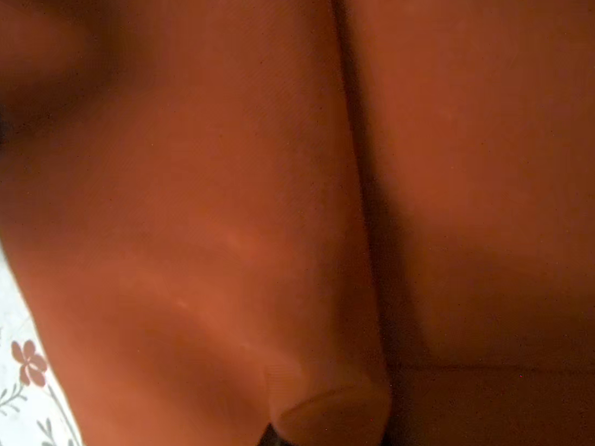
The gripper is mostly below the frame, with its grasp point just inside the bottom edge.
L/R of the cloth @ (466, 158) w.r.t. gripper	Right
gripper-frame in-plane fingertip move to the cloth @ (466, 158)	Right: 0.027m, up: 0.067m
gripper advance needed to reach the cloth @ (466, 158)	0.012m
